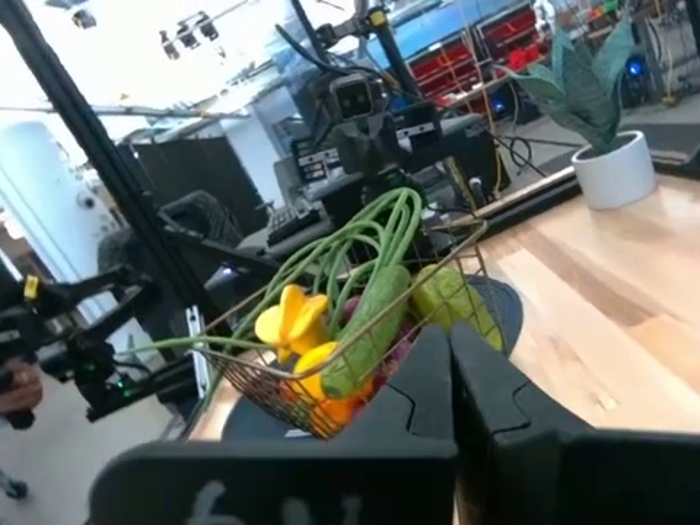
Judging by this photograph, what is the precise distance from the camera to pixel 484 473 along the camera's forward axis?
6.7 centimetres

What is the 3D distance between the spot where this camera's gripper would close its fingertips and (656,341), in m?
0.30

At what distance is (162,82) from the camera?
438.2 cm

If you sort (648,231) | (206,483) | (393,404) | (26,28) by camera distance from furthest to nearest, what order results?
(26,28) → (648,231) → (393,404) → (206,483)

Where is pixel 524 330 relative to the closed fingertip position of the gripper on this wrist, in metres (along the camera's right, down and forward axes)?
(0.142, 0.044, 0.316)

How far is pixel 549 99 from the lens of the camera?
0.61 metres

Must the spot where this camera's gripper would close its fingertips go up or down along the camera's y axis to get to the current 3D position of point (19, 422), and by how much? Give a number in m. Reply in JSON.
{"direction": "down", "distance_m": 0.215}

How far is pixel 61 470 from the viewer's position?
8.397 ft

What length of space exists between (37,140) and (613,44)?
442.4 cm

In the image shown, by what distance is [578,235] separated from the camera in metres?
0.54

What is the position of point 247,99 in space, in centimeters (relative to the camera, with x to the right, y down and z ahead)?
(-97.1, -155.6, 460.5)

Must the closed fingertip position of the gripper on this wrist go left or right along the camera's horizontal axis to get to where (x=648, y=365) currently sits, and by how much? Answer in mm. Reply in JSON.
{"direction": "right", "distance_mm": 191}

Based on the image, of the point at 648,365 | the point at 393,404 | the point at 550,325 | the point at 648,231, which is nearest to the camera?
the point at 393,404

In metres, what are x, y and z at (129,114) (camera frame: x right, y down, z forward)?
(-1.953, -1.318, 4.361)

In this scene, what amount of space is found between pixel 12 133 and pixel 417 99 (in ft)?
13.96

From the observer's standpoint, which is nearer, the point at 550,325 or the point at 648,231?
the point at 550,325

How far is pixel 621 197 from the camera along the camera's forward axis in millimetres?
555

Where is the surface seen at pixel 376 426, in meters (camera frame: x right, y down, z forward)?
(0.004, 0.022, 0.062)

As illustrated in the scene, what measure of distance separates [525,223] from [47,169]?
14.189 ft

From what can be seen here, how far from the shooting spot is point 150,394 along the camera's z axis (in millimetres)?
921

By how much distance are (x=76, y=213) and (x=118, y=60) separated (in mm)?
1372

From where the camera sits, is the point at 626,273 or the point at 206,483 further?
the point at 626,273

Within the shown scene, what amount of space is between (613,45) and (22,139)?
440.8 centimetres

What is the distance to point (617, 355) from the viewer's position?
13.25 inches

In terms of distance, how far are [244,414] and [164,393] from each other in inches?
17.02

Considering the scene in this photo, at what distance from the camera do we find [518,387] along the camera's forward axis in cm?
7.1
